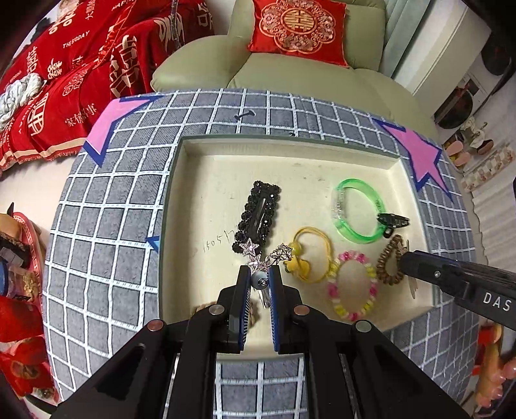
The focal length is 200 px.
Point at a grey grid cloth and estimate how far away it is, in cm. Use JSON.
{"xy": [101, 267], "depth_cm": 16.3}
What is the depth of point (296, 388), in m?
0.144
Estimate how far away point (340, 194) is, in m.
0.211
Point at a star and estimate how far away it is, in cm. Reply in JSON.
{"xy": [423, 154], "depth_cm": 29.9}
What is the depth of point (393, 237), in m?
0.205
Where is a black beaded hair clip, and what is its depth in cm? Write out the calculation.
Pixel: (255, 224)
Edges: (241, 214), (271, 223)
Apparent size = sqrt((271 - 241)**2 + (223 - 214)**2) = 31 px
Physical size ~ 3.1 cm
Depth = focal length * physical size / apparent size = 200 * 3.1 / 31 = 20.0 cm
